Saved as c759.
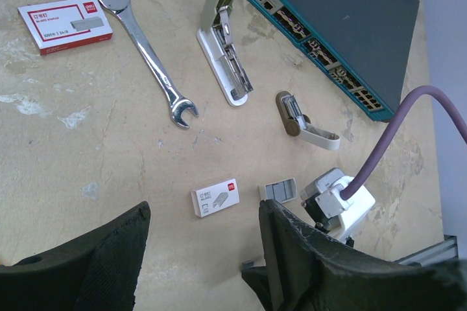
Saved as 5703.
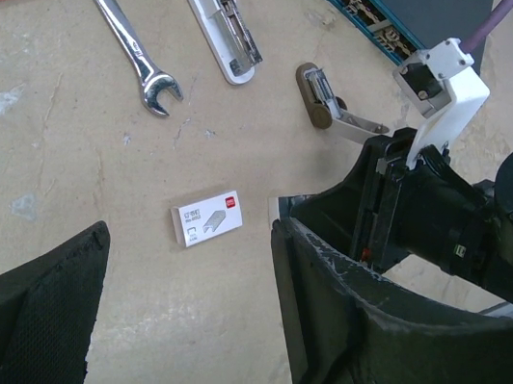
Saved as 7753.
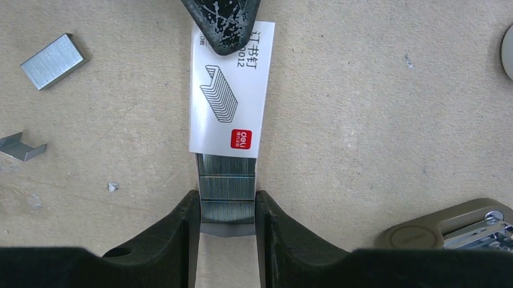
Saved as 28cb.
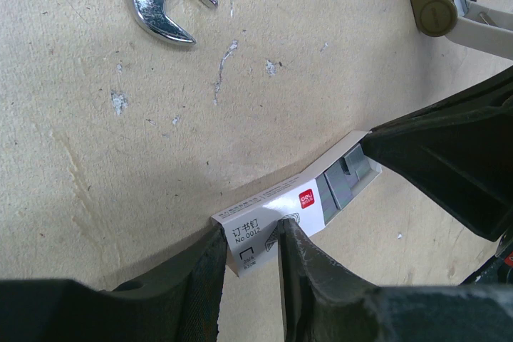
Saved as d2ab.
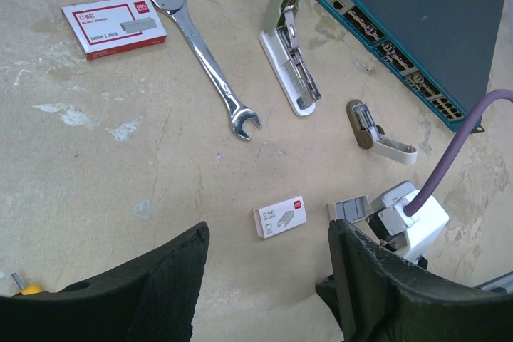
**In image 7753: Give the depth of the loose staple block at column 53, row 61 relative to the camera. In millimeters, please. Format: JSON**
{"answer_mm": 125}

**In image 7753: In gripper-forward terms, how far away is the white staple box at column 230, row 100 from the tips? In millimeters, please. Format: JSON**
{"answer_mm": 14}

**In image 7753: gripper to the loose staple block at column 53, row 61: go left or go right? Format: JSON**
{"answer": "left"}

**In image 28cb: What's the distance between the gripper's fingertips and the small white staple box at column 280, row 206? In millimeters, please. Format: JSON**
{"answer_mm": 15}

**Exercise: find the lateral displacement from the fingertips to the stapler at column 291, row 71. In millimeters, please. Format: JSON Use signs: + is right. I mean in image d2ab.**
{"right_mm": 10}

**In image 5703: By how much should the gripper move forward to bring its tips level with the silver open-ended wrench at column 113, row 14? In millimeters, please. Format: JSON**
{"answer_mm": 206}

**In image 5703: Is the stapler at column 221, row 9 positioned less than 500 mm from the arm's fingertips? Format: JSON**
{"answer": true}

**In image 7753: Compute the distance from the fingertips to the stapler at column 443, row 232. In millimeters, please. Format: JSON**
{"answer_mm": 110}

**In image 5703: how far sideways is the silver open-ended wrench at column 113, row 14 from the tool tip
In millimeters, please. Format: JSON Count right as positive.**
{"right_mm": -71}

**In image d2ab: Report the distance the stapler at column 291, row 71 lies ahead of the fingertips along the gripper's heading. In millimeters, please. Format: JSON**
{"answer_mm": 229}

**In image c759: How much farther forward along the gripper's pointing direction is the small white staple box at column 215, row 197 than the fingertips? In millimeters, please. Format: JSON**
{"answer_mm": 101}

